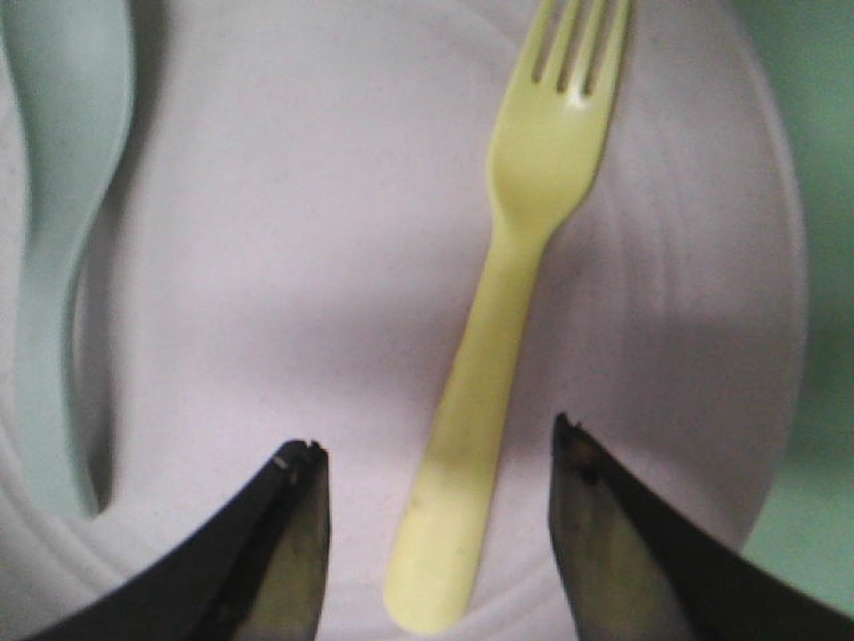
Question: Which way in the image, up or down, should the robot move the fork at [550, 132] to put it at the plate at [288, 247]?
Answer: down

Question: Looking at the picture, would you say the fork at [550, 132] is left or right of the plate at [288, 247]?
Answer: right

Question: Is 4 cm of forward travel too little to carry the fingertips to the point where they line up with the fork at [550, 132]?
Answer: yep

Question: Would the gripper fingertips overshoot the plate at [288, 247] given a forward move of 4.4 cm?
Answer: nope

